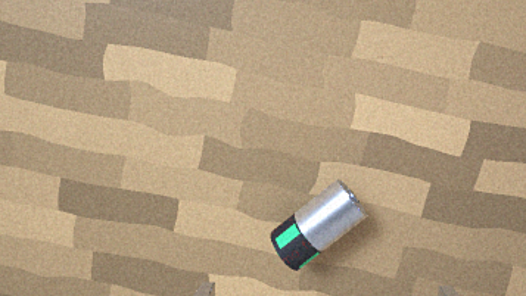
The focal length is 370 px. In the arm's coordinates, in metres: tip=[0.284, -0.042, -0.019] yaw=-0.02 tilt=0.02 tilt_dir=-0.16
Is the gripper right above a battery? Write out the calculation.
Battery: pixel (317, 226)
Going straight down, the gripper lands at: (320, 239)
Gap right in the image ~ -0.001 m
Gap up in the image ~ 0.007 m
Image right, in the arm's axes = (cos(yaw), sin(yaw)) = (cos(-0.02), sin(-0.02)) = (1.000, -0.020)
Image up, in the arm's axes = (-sin(yaw), cos(yaw)) = (0.020, 1.000)
Move = gap right * image right + gap up * image up = -0.001 * (1.000, -0.020) + 0.007 * (0.020, 1.000) = (-0.001, 0.007) m
New position = tip + move = (0.284, -0.042) + (-0.001, 0.007) = (0.283, -0.035) m
Distance to move = sqrt((-0.001)**2 + 0.007**2) = 0.007 m
Lined up (within 0.02 m)? 0.007 < 0.02, so yes
